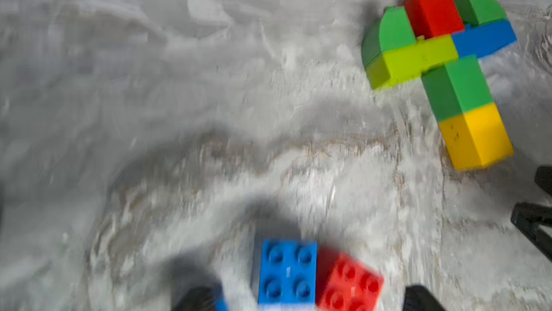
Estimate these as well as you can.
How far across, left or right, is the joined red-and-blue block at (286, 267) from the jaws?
Left by 1.3 centimetres.
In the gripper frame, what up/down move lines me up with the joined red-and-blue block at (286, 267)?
Down by 6.4 centimetres.
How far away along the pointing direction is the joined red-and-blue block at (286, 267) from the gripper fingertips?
~6.8 centimetres.
